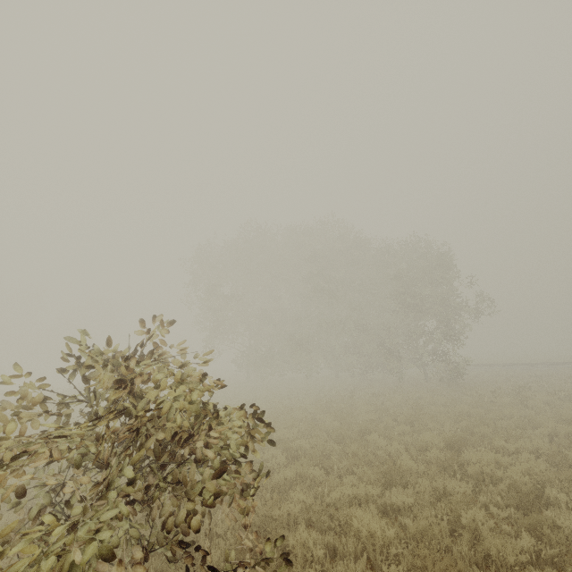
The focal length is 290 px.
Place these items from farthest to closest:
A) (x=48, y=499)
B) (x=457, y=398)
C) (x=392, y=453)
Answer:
(x=457, y=398)
(x=392, y=453)
(x=48, y=499)

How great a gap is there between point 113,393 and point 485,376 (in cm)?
2905

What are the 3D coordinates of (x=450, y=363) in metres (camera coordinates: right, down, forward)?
(11.66, 5.49, 20.33)

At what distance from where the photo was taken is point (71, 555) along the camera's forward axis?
2.13m

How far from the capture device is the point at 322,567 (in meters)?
4.58

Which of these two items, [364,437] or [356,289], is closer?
[364,437]

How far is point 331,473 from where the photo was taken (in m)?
7.91

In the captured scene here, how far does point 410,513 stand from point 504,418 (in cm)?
812

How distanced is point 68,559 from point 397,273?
23.7 m

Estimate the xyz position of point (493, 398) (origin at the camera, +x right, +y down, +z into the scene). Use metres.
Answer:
(10.65, 5.75, 14.66)

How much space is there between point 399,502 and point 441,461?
2.21 meters

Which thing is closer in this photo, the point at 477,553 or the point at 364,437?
the point at 477,553

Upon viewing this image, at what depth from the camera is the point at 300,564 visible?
435cm

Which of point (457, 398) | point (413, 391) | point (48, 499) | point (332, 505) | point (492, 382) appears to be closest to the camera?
point (48, 499)

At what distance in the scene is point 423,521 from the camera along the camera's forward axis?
473 centimetres

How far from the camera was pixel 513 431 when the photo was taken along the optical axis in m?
9.77

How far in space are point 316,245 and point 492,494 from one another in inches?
1056

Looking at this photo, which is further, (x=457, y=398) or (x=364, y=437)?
(x=457, y=398)

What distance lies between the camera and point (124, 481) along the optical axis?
297 inches

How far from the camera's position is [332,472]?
308 inches

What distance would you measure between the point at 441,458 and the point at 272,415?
8.94 m

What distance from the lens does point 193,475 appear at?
298 cm
